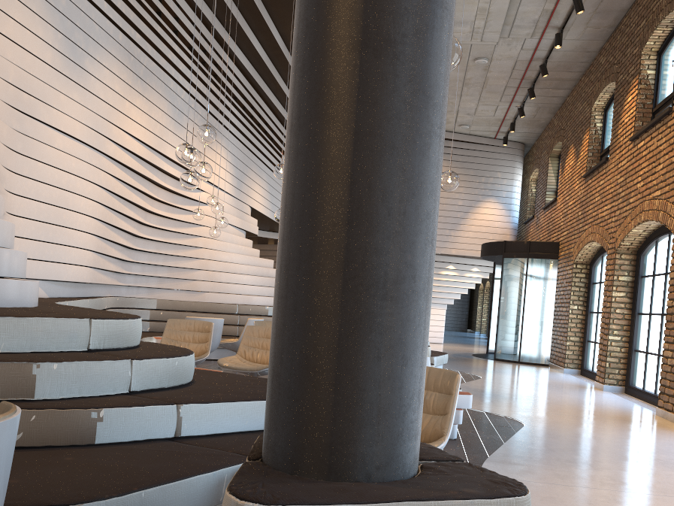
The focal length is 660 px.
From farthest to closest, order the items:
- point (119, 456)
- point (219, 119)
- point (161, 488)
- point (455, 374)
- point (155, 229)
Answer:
point (219, 119)
point (155, 229)
point (455, 374)
point (119, 456)
point (161, 488)

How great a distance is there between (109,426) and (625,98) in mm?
10252

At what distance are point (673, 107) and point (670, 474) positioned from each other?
5476mm

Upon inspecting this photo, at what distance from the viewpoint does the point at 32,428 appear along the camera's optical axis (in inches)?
107

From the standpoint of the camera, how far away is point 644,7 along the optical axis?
1038 centimetres

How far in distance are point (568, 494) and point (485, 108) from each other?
14038 mm

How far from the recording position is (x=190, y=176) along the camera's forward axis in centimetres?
570

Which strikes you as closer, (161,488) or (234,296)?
(161,488)

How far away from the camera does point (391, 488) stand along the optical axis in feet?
4.39

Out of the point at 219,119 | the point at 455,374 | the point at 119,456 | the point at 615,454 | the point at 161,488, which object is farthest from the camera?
the point at 219,119

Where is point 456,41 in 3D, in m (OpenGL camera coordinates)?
(0.52, 0.90, -2.97)

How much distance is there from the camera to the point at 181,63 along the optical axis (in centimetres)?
956

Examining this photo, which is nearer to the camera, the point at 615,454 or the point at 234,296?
the point at 615,454

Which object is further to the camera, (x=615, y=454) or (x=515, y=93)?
(x=515, y=93)

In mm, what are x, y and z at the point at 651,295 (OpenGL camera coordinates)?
(4602, -619, -9686)

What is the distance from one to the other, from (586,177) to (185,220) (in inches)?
299

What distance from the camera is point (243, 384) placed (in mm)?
3895

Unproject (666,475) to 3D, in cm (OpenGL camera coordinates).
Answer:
(242, -163, -473)

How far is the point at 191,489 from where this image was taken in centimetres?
250

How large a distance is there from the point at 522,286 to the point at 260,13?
812 centimetres

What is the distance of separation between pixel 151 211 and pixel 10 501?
785 cm

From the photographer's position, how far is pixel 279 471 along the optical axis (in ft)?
4.64

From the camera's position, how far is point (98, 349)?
3.44 m
